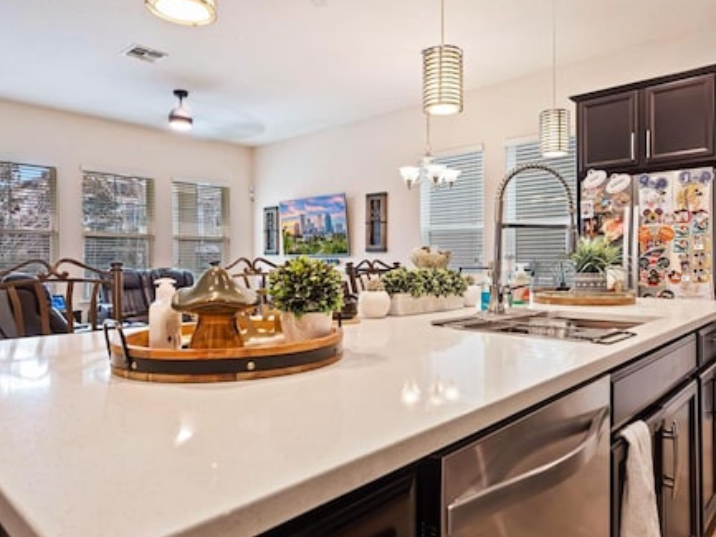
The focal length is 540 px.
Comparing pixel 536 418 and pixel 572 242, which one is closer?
pixel 536 418

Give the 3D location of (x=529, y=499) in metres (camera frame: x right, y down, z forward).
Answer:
(0.29, 0.39, 0.89)

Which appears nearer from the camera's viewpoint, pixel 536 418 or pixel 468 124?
pixel 536 418

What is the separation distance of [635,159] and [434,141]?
8.35 ft

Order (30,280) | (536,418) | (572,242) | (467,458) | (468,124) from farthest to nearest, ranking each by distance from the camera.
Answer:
(468,124), (30,280), (572,242), (536,418), (467,458)

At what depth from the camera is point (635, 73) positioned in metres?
4.34

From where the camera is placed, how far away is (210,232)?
8.16 metres

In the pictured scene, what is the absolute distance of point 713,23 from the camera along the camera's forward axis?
3.89m

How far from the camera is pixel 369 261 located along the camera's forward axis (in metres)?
6.23

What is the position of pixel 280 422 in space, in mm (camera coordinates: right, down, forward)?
(-100, 201, 716)

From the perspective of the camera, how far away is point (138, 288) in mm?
6420

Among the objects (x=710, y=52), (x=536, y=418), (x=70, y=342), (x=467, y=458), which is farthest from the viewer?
(x=710, y=52)

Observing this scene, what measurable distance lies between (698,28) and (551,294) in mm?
3088

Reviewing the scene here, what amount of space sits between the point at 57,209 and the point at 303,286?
6590mm

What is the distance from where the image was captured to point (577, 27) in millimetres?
4021

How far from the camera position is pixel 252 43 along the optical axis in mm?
4577

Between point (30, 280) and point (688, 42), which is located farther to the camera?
point (688, 42)

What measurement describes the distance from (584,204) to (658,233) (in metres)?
0.60

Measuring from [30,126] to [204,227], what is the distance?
2.39 m

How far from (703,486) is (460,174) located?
4.27 meters

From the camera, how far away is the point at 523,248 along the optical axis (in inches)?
202

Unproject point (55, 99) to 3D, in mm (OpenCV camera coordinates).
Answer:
(-3361, -1890, 6316)

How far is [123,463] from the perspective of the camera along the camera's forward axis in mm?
593
